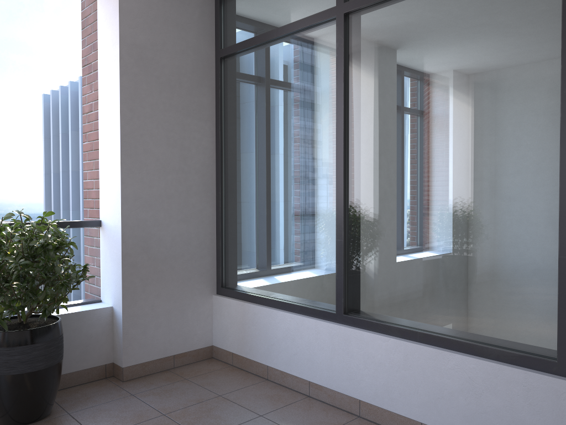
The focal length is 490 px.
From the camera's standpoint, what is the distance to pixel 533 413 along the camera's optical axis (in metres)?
2.13

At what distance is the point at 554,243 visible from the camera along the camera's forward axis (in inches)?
83.2

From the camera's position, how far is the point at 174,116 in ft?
11.8

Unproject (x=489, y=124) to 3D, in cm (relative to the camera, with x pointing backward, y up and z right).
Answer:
(-231, 41, 97)

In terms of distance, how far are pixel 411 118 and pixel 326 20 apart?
2.92 ft

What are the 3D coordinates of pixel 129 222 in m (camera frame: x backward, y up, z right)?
(-3.38, -0.07, -1.06)

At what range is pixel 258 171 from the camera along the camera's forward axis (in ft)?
11.6

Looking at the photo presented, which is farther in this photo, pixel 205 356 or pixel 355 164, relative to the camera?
pixel 205 356

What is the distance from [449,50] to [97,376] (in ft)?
9.93

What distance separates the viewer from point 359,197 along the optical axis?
2874mm

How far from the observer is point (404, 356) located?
2599mm

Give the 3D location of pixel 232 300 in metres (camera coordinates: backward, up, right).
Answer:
(-3.68, -0.66, -0.38)

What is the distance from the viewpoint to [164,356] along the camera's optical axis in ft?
11.8

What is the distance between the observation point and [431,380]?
2482 millimetres

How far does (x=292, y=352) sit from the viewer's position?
127 inches

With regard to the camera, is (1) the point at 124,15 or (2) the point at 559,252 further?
(1) the point at 124,15

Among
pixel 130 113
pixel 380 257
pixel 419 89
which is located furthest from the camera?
pixel 130 113

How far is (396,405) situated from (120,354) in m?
1.89

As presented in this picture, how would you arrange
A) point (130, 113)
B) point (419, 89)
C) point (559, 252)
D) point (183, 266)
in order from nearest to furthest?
point (559, 252) → point (419, 89) → point (130, 113) → point (183, 266)

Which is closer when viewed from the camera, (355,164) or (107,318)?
(355,164)

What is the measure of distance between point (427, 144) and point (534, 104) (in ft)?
1.77

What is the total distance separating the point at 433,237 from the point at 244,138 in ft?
5.52

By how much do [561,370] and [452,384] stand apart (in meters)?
0.51
